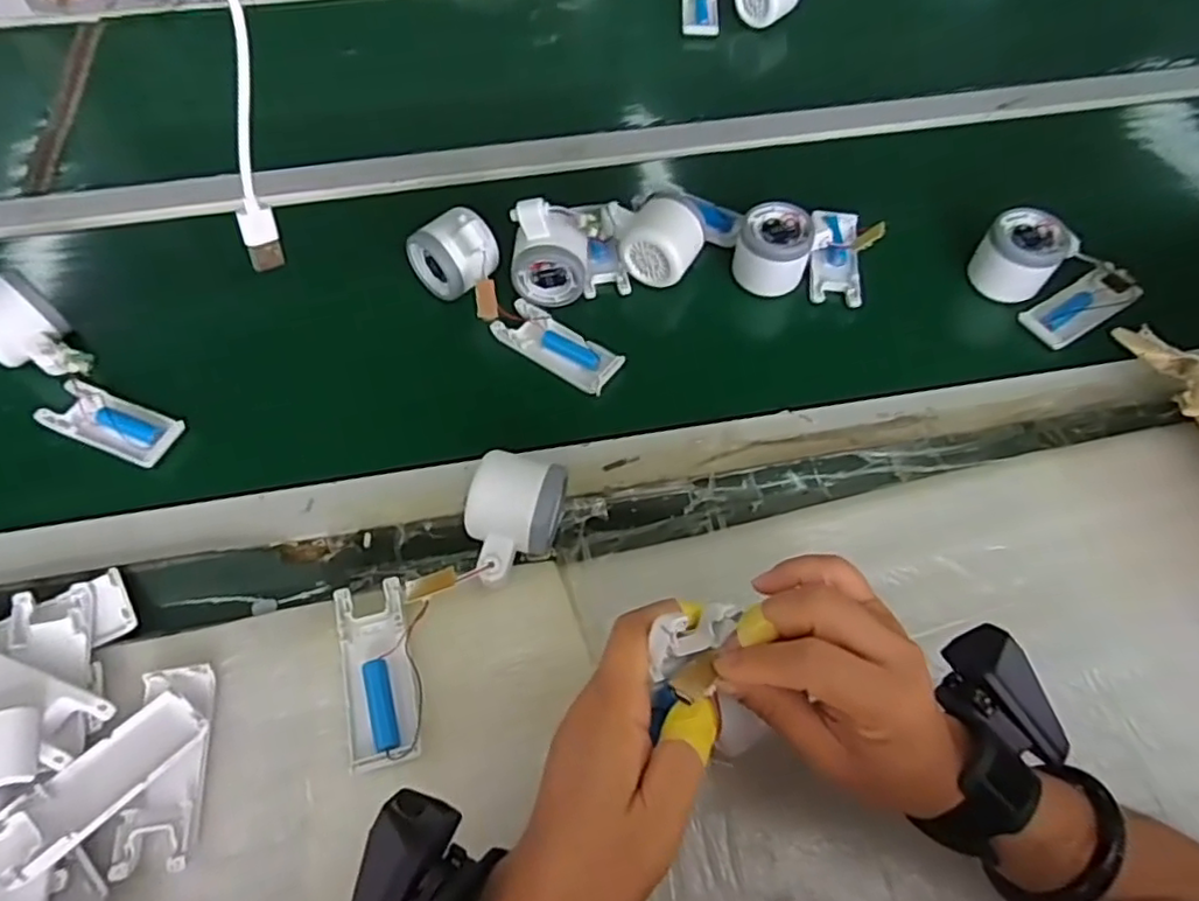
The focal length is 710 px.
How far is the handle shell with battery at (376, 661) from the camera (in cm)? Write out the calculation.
Edges: (385, 579), (404, 759)
Physical size: about 10.6 cm
Size in the image = sqrt((404 - 385)^2 + (759 - 579)^2) = 181 px
Depth = focal length * physical size / size in the image = 710 * 10.6 / 181 = 41.6 cm
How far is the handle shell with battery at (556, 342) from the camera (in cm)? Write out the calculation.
Edges: (491, 323), (604, 387)
Physical size: about 10.3 cm
Size in the image = sqrt((604 - 491)^2 + (387 - 323)^2) = 130 px
Depth = focal length * physical size / size in the image = 710 * 10.3 / 130 = 56.3 cm
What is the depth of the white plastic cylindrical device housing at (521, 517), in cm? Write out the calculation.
Edges: (492, 450), (492, 585)
Physical size: about 8.6 cm
Size in the image = 585 - 450 = 135 px
Depth = focal length * physical size / size in the image = 710 * 8.6 / 135 = 45.2 cm
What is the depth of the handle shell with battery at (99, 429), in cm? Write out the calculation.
Edges: (38, 408), (162, 459)
Physical size: about 9.8 cm
Size in the image = sqrt((162 - 38)^2 + (459 - 408)^2) = 134 px
Depth = focal length * physical size / size in the image = 710 * 9.8 / 134 = 51.9 cm
